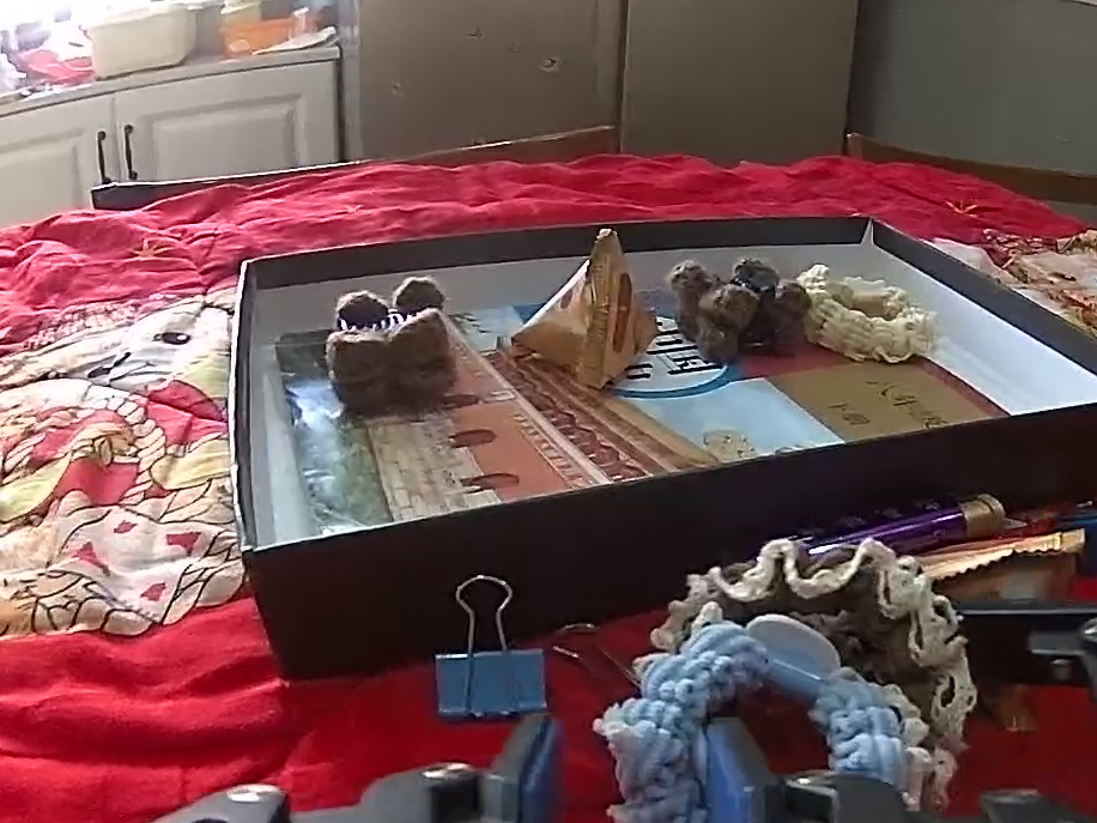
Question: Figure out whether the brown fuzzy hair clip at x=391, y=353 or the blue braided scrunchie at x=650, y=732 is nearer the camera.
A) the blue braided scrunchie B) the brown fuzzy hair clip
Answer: A) the blue braided scrunchie

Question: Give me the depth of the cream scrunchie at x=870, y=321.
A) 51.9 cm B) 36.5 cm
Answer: B) 36.5 cm

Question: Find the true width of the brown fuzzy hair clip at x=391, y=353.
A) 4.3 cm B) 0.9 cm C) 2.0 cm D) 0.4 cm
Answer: A) 4.3 cm

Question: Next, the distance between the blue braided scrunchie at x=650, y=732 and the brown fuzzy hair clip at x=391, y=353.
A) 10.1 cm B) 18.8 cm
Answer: B) 18.8 cm

